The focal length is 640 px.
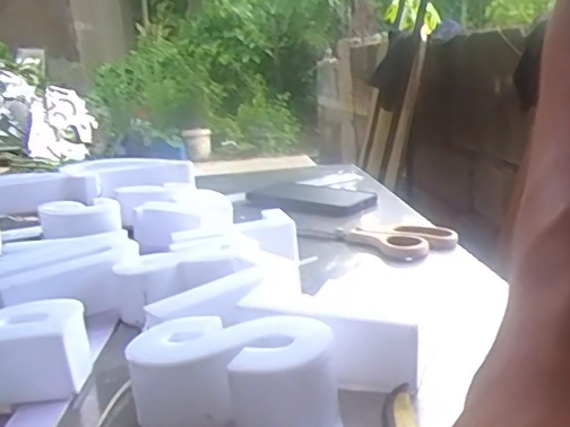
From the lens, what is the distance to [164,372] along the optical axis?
32.8cm

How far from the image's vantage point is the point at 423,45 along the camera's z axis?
2.200 meters

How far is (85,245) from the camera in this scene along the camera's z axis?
1.789 feet

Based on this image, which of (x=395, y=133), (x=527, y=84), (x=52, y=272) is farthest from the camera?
(x=395, y=133)

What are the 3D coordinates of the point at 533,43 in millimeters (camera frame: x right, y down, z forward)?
(655, -449, 1663)

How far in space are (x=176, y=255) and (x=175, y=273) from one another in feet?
0.114

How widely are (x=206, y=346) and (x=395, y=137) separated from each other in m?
1.941

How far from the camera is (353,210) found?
0.744m

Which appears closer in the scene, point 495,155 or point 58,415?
point 58,415

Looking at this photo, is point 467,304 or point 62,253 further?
point 467,304

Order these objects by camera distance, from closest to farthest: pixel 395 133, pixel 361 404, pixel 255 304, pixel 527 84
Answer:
pixel 361 404 → pixel 255 304 → pixel 527 84 → pixel 395 133

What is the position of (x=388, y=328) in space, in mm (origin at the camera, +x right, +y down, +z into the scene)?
(57, 63, 347)

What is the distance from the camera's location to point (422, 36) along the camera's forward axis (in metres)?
2.221

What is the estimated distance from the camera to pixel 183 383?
12.91 inches

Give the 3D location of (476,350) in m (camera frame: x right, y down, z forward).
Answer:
(0.184, 0.132, 0.607)

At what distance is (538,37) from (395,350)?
61.14 inches

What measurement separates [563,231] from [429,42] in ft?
7.099

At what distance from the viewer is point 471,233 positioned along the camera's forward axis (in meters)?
2.328

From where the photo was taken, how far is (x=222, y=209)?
64.2 cm

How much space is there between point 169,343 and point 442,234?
0.341 m

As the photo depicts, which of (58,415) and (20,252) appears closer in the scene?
(58,415)

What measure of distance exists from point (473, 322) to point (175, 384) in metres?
0.365

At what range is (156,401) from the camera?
0.335 m
